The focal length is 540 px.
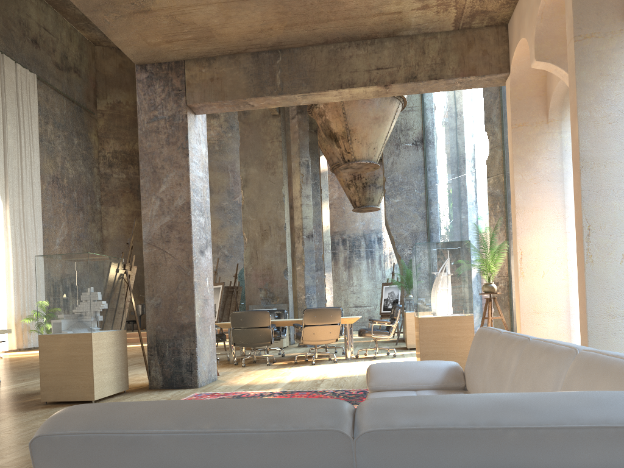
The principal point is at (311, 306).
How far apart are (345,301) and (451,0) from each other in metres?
14.5

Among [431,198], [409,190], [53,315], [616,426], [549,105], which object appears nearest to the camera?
[616,426]

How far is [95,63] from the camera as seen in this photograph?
2099 cm

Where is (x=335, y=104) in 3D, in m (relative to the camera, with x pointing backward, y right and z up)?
(-10.09, 0.44, 3.80)

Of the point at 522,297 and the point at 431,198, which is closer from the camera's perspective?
the point at 522,297

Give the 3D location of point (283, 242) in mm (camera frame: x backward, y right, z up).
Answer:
(-13194, -698, 1566)

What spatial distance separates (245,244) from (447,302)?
21.6m

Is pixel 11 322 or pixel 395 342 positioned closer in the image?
pixel 395 342

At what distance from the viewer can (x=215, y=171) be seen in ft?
66.4

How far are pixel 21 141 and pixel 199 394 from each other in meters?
14.1

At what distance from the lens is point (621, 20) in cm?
388

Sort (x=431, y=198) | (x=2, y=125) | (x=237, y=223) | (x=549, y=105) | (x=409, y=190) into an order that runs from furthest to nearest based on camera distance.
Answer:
(x=431, y=198) > (x=237, y=223) > (x=2, y=125) > (x=409, y=190) > (x=549, y=105)

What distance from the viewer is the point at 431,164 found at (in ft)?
81.9

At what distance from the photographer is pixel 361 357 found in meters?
9.21

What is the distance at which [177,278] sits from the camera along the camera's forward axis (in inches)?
248

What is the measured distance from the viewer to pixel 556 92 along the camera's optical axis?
5.58 m

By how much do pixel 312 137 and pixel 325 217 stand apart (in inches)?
130

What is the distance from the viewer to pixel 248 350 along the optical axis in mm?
12155

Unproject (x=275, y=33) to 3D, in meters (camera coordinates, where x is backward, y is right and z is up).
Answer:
(-5.76, -0.40, 2.94)

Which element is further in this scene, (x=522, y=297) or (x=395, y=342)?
(x=395, y=342)

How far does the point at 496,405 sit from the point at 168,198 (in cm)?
602

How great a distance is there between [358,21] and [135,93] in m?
18.8

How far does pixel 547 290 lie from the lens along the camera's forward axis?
19.0 feet
